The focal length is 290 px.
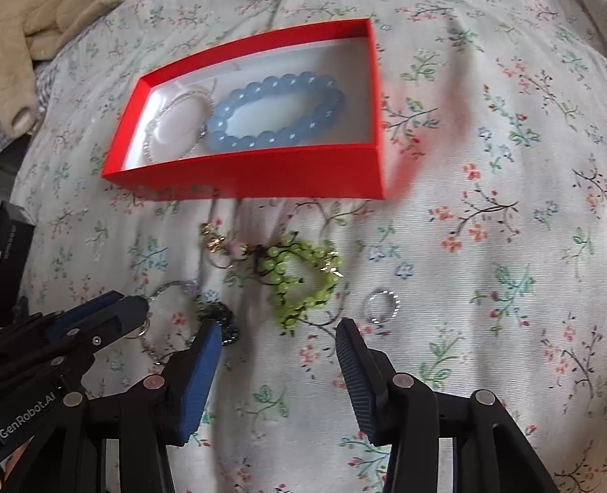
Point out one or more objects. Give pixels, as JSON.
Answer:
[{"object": "green bead bracelet", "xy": [303, 278]}, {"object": "small silver ring", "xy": [379, 305]}]

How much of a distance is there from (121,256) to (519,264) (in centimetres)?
28.7

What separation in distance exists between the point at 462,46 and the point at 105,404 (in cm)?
29.8

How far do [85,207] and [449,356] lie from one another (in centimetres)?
32.9

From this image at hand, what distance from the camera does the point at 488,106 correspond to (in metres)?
0.15

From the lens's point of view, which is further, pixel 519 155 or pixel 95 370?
pixel 95 370

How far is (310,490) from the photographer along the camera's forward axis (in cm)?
12.1

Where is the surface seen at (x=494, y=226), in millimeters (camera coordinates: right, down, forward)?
(110, -12, 139)

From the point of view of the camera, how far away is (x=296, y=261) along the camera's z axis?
162 millimetres

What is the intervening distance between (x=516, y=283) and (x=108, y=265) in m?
0.30

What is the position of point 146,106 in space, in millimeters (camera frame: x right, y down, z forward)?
(-123, -113, 185)

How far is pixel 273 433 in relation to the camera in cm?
13.5

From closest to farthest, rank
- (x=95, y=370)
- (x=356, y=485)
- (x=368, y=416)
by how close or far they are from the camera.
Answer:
(x=368, y=416) → (x=356, y=485) → (x=95, y=370)

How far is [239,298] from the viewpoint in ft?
0.57

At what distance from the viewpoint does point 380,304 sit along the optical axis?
147mm

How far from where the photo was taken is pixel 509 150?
0.14m

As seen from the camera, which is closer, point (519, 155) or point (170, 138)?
point (519, 155)

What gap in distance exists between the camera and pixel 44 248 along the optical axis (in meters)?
0.24
